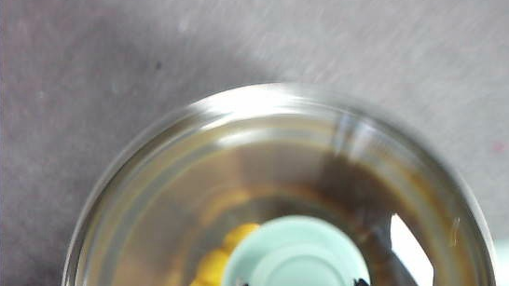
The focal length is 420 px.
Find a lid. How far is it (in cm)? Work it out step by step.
Position in the image: (251, 156)
Opposite edges: (69, 250), (489, 250)
Apparent size = 489 - 69 = 420 px
True size ≈ 15.5 cm
Depth = focal length × true size / apparent size = 420 × 15.5 / 420 = 15.5 cm
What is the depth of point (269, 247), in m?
0.122
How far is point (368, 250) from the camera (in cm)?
17.3
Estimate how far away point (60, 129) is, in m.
0.310
